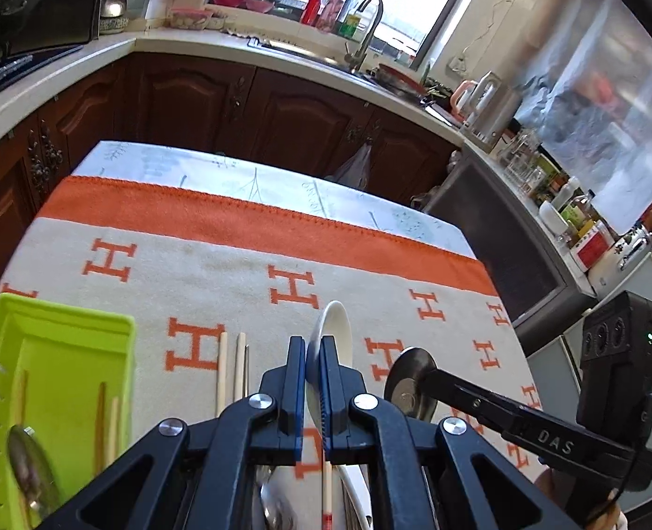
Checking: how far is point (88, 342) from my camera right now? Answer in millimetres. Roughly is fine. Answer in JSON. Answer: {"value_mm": 143}
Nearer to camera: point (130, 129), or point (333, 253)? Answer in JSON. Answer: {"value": "point (333, 253)"}
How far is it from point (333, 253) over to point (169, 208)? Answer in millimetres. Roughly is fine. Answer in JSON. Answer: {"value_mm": 191}
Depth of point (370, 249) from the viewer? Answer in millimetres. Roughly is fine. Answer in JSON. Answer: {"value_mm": 363}
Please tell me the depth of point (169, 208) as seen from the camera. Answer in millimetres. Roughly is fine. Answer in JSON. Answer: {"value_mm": 269}
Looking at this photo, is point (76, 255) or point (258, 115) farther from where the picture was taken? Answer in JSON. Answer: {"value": "point (258, 115)"}
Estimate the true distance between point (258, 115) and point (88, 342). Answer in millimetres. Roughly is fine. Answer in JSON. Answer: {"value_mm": 750}
